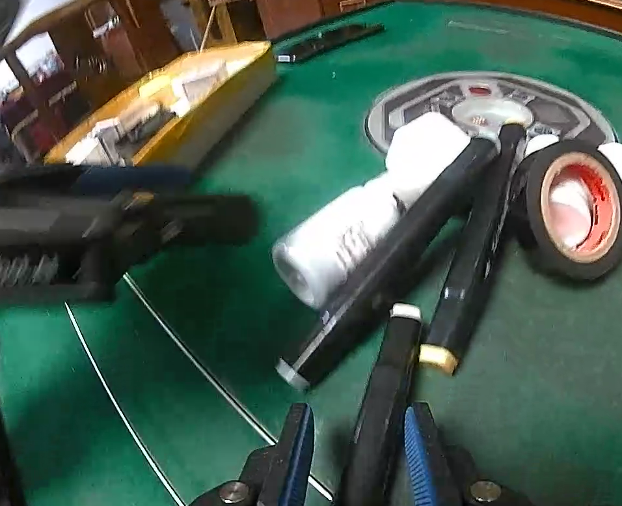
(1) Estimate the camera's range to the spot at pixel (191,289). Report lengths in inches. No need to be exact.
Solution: approximately 8 inches
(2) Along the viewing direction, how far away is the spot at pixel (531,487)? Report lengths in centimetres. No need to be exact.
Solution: approximately 10 centimetres
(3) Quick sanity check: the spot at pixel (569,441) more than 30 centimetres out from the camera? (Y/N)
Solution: N
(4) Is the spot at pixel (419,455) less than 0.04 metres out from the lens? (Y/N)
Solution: N
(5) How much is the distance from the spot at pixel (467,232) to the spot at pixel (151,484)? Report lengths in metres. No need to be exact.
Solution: approximately 0.17 metres
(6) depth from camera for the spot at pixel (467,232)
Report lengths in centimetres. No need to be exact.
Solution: approximately 16 centimetres
